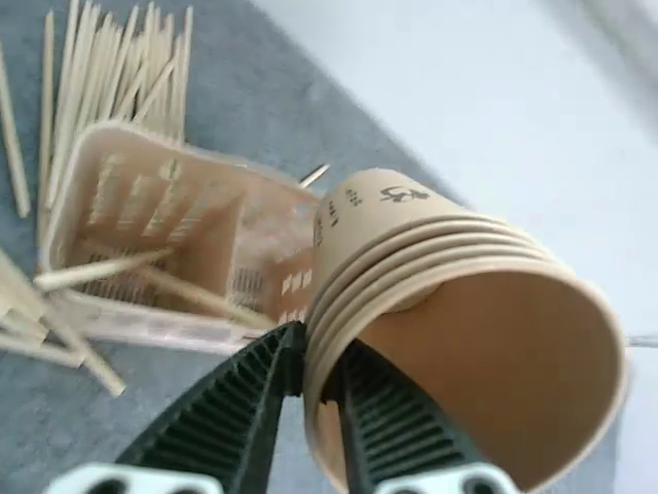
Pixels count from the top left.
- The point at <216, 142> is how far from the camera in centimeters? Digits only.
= 40.9
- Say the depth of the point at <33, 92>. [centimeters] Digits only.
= 33.8
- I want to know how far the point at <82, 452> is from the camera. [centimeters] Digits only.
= 28.0
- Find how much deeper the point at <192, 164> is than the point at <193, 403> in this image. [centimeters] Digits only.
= 16.6
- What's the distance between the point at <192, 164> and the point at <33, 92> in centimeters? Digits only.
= 17.7
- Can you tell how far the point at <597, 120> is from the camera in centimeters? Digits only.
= 41.5
